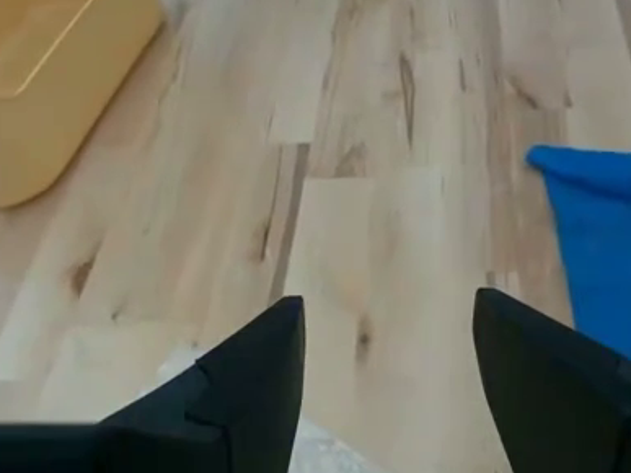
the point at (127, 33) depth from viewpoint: 427 millimetres
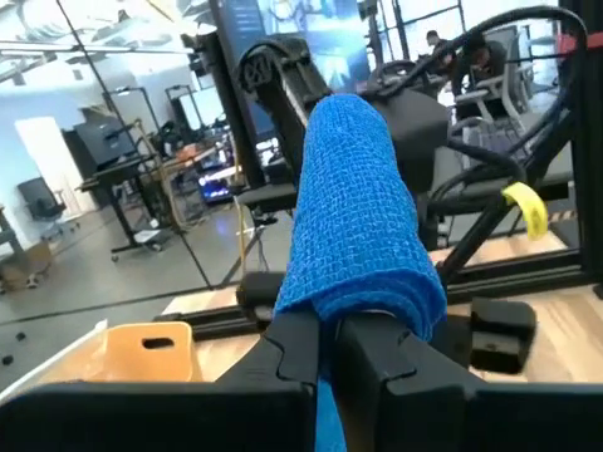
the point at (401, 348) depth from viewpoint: 67 millimetres
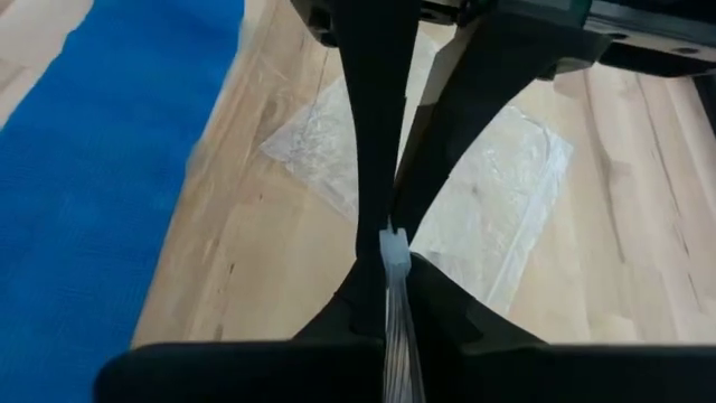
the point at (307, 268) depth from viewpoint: 225 millimetres
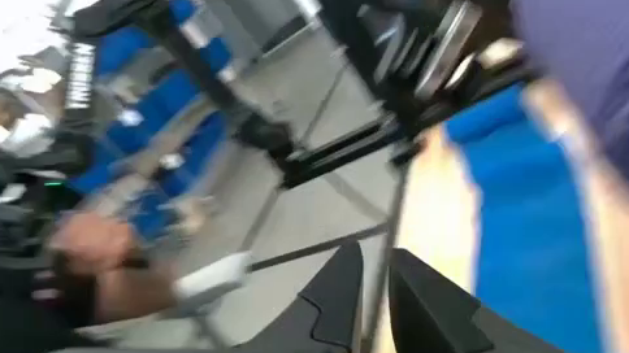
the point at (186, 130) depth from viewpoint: 3796 millimetres
